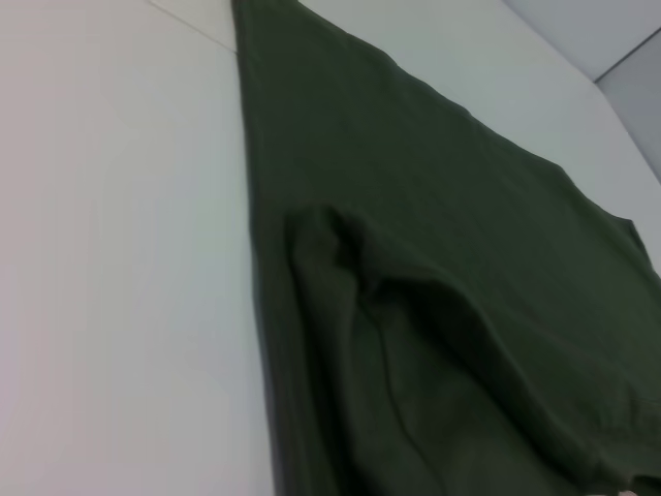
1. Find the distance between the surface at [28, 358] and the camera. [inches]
6.7 inches
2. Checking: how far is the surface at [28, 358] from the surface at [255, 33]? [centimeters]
25.3 centimeters
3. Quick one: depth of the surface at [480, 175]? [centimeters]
48.2 centimeters
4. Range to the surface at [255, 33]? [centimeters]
36.6 centimeters
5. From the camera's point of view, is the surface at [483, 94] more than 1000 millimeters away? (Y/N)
N
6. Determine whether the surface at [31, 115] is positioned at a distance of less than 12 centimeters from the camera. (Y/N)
N
